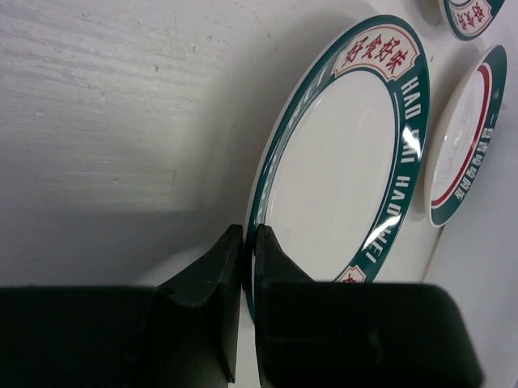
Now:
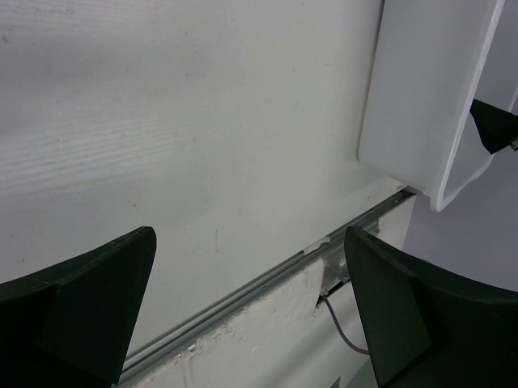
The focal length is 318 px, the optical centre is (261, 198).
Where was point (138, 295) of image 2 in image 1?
on the gripper
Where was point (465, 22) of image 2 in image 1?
out of view
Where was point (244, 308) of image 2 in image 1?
out of view
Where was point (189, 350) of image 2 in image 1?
out of view
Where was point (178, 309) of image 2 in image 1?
out of view
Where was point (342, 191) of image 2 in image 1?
hidden
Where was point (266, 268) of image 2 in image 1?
out of view
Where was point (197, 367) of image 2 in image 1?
out of view
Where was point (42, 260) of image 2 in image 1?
out of view
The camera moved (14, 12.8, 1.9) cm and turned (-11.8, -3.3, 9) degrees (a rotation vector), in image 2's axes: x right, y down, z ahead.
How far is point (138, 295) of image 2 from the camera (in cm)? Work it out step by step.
In image 1: it moves with the camera, so can't triangulate
Depth ~ 13.1 cm
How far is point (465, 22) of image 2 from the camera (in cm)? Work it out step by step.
In image 1: out of view, so can't triangulate
Depth ~ 34.0 cm
